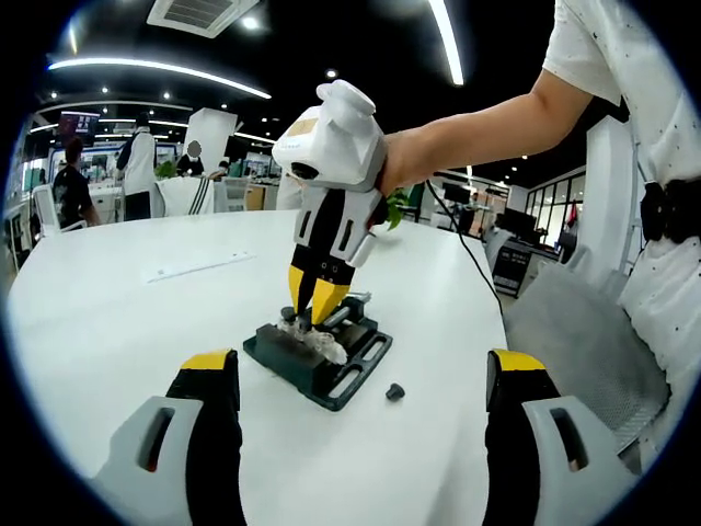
What distance separates the point at (228, 238) from the camera?
Answer:
Roughly 25.5 inches.
What distance is there between the dark vise at (318, 359) and the white power strip at (198, 267)?
Answer:
That's roughly 15.0 inches.
checking depth order, the dark vise at (318, 359) or the white power strip at (198, 267) nearer the camera?
Answer:
The dark vise.
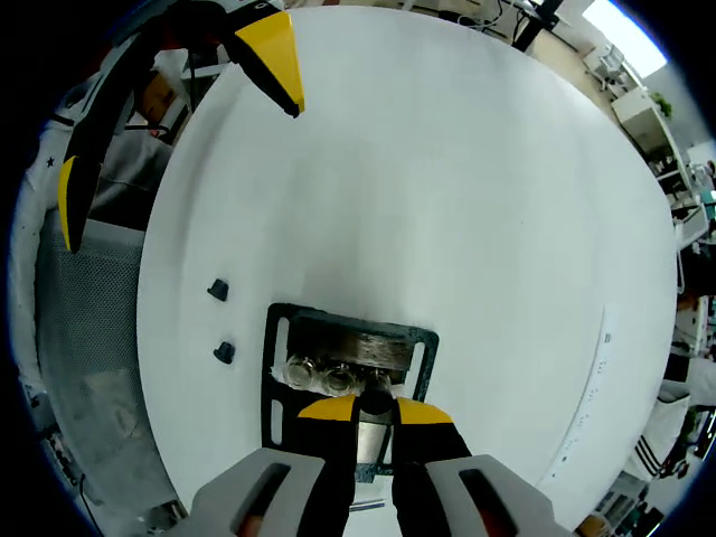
What distance separates the point at (385, 265) from the camera?
Answer:
Roughly 7.4 inches.
What distance is there between the dark rubber stopper at (375, 402) and the point at (553, 314)?
Answer:
That's roughly 8.4 inches.
checking depth order, the point at (545, 257) or the dark rubber stopper at (375, 402) nearer the camera?
Answer:
The dark rubber stopper at (375, 402).
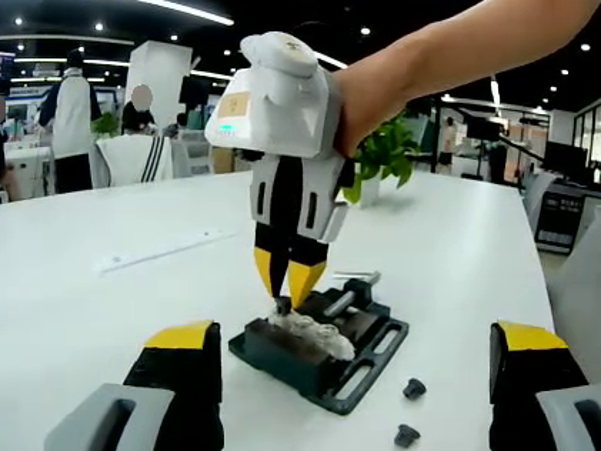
What distance separates the dark bench vise at (354, 364) from the camera?
Answer:
Roughly 10.4 inches.
What distance is there between the point at (313, 261) and the dark bench vise at (354, 364)?
Answer:
That's roughly 4.5 inches.
checking depth order, the point at (173, 216) or the point at (511, 279) nearer the camera?
Answer:
The point at (511, 279).
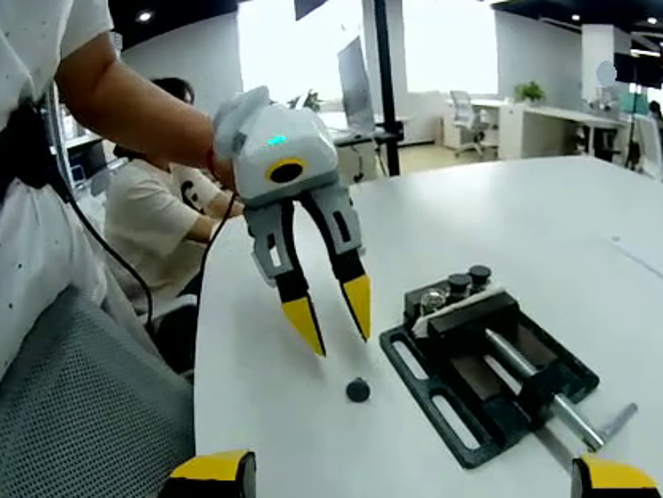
What distance separates the point at (331, 365) from the camera?
Answer:
Roughly 11.4 inches.
What distance is there between the vise at (492, 363) and the point at (210, 412)?
Answer:
That's roughly 9.5 inches.
checking depth order, the point at (407, 463) or the vise at (492, 363) nearer the camera?
Answer:
The point at (407, 463).
